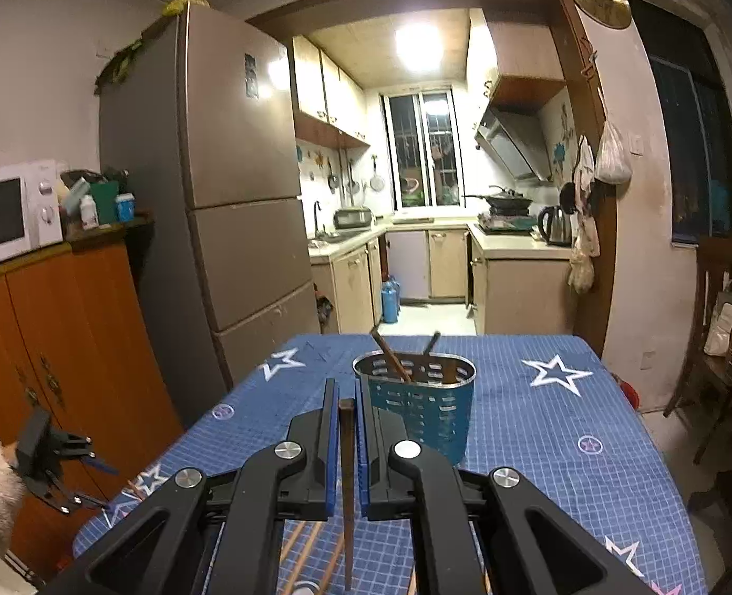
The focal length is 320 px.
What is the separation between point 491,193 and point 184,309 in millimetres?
2186

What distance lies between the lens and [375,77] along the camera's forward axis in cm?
271.6

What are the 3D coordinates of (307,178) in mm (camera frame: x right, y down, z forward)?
(-502, -1040, 2655)

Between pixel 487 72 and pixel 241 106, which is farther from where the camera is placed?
pixel 487 72

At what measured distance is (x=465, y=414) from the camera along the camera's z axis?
359mm

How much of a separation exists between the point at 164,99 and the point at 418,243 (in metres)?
2.560

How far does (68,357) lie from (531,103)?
249.5cm

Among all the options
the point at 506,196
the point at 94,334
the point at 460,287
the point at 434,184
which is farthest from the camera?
the point at 434,184

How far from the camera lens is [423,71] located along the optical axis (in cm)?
261.0

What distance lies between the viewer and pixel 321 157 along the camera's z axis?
2939mm

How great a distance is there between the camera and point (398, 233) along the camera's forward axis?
120.32 inches

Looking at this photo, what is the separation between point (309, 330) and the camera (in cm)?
129.8

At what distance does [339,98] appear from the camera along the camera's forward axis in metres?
2.284

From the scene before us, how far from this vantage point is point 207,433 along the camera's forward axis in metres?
0.475

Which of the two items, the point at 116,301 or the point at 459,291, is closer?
the point at 116,301

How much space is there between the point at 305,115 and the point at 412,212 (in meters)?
1.881

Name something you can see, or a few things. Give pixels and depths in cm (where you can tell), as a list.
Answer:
- teal utensil holder [417, 406]: 35.9 cm
- dark chopstick [347, 495]

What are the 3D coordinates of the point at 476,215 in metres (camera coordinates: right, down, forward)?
(1.175, -0.861, 3.214)
